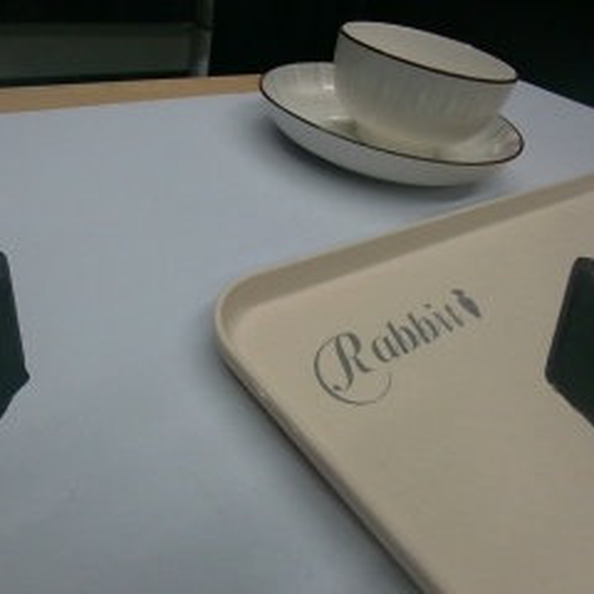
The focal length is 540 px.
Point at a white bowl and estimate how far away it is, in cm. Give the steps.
Pixel: (424, 90)
Opposite edges: (335, 72), (498, 113)
Span in pixels = √((498 - 335)² + (113 - 72)²) = 168 px
True span ≈ 10.3 cm
Depth = focal length × true span / span in pixels = 540 × 10.3 / 168 = 33.1 cm
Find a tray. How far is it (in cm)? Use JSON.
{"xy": [469, 464], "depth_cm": 17.4}
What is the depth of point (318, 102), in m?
0.41
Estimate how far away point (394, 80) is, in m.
0.31
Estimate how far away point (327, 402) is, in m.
0.18
